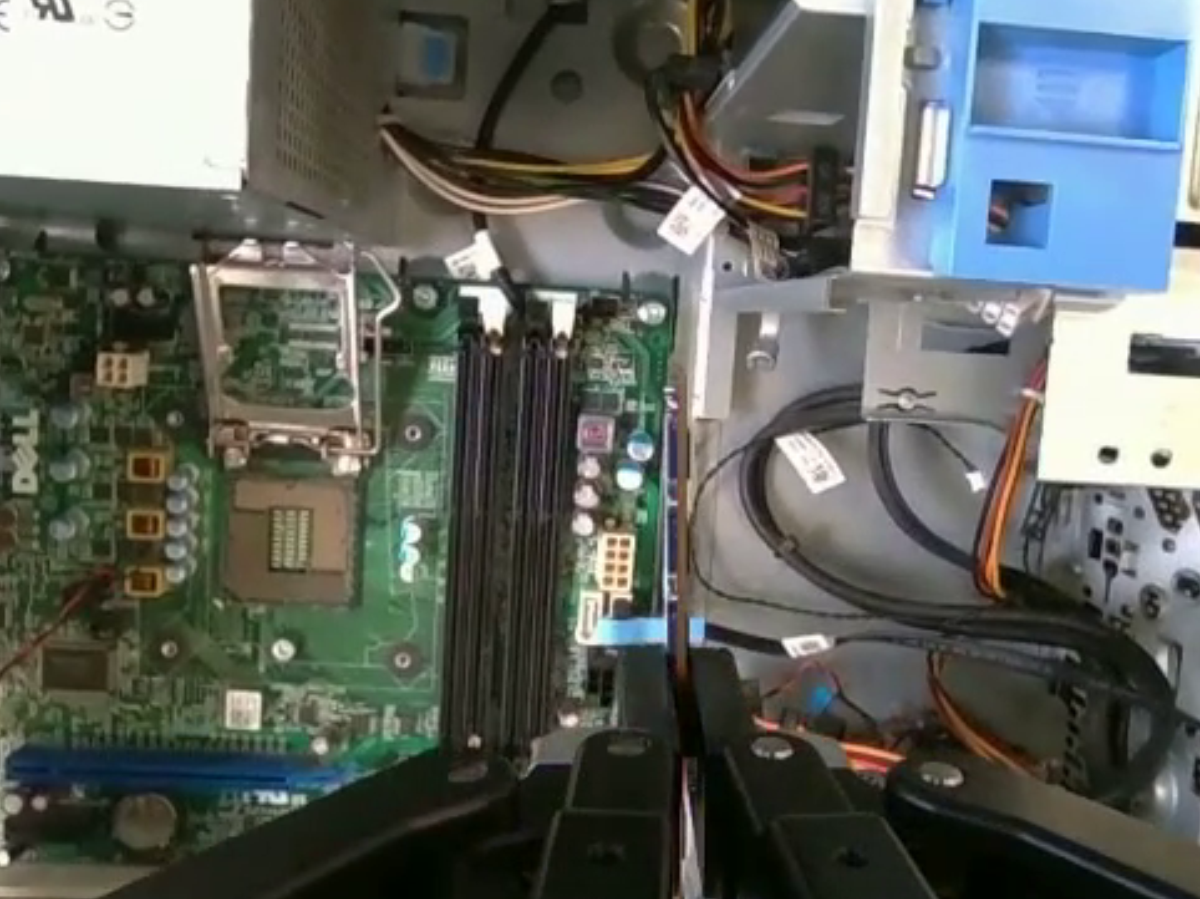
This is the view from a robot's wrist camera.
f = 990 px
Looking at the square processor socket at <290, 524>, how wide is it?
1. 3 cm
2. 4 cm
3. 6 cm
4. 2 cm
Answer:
2.
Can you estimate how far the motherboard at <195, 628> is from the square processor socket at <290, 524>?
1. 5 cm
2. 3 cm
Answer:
1.
